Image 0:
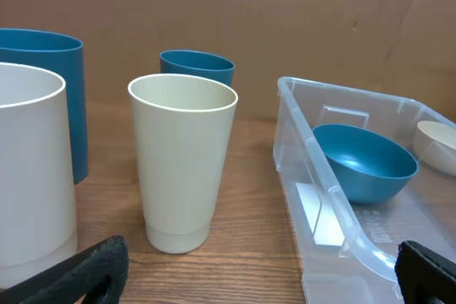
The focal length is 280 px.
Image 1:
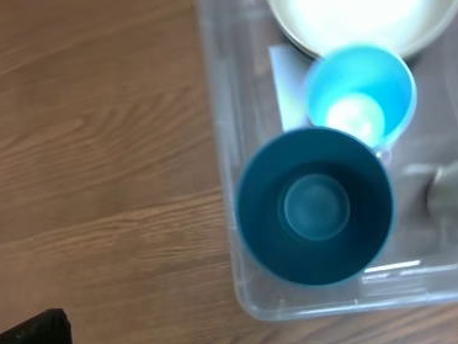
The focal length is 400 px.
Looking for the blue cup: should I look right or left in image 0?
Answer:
left
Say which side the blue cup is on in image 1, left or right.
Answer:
right
